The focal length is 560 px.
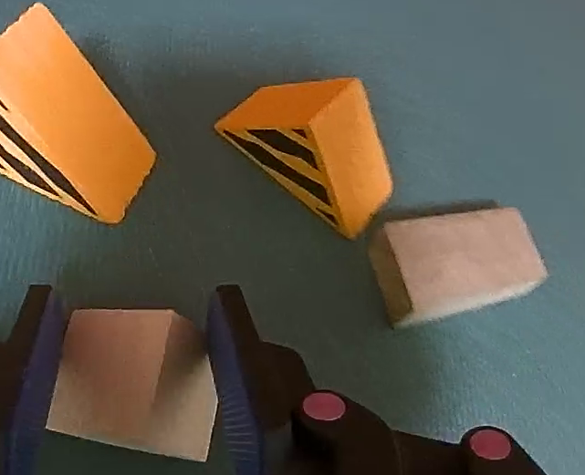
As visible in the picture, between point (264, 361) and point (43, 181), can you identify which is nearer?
point (264, 361)

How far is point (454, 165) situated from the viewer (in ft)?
0.694

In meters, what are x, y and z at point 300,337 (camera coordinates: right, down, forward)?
(0.003, 0.027, 0.152)

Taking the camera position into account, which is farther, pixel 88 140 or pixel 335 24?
pixel 335 24

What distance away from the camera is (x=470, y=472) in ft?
0.251

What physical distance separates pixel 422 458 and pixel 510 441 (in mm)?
15

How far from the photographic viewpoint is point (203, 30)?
0.680ft

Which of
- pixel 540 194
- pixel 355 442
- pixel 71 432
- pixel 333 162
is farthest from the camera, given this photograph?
pixel 540 194

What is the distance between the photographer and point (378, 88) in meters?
0.221

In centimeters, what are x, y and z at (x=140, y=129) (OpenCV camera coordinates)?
(-4.8, -3.4, 17.1)

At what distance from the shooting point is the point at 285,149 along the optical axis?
165mm

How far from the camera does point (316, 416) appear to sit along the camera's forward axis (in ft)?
0.278

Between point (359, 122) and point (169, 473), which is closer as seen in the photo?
point (169, 473)

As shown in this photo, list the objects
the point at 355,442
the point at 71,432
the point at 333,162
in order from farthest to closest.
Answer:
the point at 333,162 > the point at 71,432 > the point at 355,442

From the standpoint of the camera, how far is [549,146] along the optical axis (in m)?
0.242

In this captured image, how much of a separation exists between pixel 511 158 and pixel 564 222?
35 millimetres

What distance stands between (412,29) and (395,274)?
14.7 centimetres

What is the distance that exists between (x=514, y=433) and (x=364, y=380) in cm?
5.5

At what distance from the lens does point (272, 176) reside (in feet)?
0.584

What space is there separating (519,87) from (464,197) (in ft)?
0.312

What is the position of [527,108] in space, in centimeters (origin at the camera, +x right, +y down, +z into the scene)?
(11.7, -5.7, 25.3)

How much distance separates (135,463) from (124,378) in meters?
0.025

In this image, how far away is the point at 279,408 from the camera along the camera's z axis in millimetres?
87
